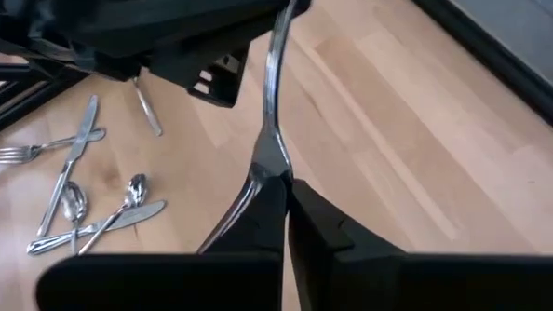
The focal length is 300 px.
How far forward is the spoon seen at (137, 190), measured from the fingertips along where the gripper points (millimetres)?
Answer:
268 millimetres
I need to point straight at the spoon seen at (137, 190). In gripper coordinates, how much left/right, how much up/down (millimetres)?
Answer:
175 millimetres left, then 151 millimetres down
